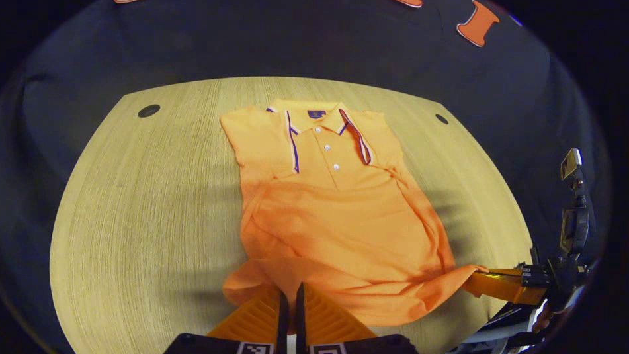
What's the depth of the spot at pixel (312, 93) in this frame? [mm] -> 511 millimeters or so.
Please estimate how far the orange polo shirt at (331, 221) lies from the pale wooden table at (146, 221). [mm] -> Around 250 millimeters, point to point.
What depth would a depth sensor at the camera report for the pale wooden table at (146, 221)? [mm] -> I'd say 209 millimeters.
